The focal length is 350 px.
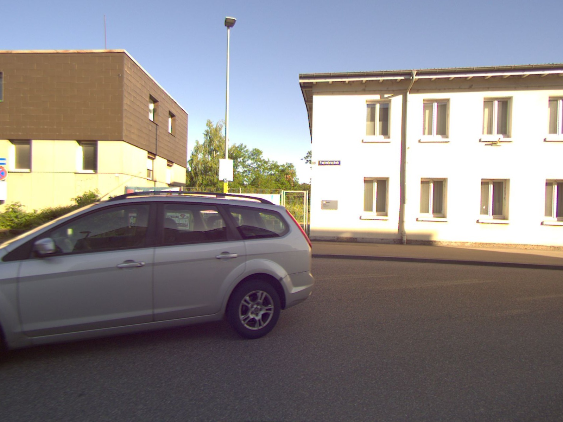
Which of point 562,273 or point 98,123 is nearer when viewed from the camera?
point 562,273

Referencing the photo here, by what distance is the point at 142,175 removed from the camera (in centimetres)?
1686

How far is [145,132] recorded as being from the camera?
677 inches

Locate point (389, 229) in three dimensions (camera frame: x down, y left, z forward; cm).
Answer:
(70, -434, 1421)

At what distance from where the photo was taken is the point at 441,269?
8561mm

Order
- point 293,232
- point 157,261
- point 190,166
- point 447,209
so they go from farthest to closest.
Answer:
point 190,166
point 447,209
point 293,232
point 157,261

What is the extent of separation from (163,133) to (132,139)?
13.8ft

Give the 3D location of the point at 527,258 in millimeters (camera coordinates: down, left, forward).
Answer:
(1329, -7132, 10413)

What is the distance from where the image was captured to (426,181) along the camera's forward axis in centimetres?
1431

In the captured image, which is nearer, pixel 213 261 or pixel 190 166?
pixel 213 261

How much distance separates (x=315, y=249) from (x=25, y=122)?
51.7 feet

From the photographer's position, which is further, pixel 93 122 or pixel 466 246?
pixel 93 122

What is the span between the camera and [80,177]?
571 inches

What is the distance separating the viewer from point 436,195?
1447cm

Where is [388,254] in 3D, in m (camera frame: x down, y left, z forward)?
(1.21, -3.09, 10.24)

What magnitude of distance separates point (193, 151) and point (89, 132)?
3551 cm

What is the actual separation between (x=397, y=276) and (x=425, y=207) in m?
7.75

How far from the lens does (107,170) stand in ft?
47.4

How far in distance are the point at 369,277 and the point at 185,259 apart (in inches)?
193

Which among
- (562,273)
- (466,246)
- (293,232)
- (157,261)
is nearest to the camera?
(157,261)

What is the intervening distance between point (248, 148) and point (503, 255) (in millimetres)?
39703

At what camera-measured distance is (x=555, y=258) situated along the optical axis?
34.9 ft

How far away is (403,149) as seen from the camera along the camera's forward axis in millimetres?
14075
